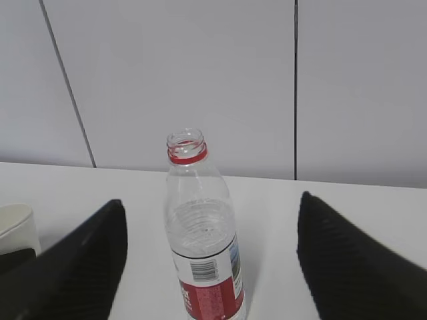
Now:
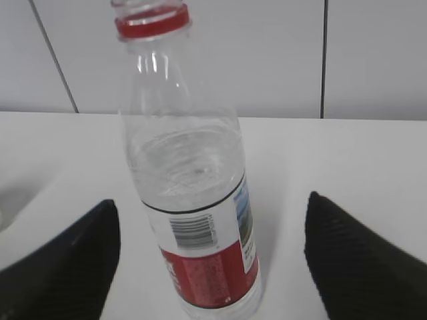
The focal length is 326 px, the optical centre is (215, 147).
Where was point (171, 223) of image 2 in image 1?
[191, 264]
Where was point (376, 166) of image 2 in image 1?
hidden
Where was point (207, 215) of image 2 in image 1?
[213, 260]
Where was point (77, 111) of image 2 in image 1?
[94, 166]
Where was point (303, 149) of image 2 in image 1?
[280, 205]
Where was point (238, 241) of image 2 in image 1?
[231, 276]
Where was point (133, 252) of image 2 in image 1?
[150, 286]
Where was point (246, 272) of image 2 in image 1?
[235, 298]
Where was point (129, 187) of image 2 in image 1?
[144, 234]
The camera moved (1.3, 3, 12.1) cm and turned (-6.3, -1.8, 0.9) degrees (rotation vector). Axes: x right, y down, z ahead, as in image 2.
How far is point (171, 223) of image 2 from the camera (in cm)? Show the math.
Match in image 1: (191, 264)
Lens distortion: small
With the camera's turn undone = (191, 264) rotated by (6.3, 1.8, -0.9) degrees = (203, 225)
Disparity in x = 203 - 171 = 32 px
Pixels from centre = 203 - 215 = -12 px
Depth = (focal length * move right - pixels from centre * move ahead) / disparity = (326 * 1.3 - (-12) * 12.1) / 32 = (423.8 - (-145.2)) / 32 = 569 / 32 = 17.8 cm
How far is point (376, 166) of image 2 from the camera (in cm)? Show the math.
Match in image 1: hidden, so can't triangulate
Depth ~ 34.7 cm
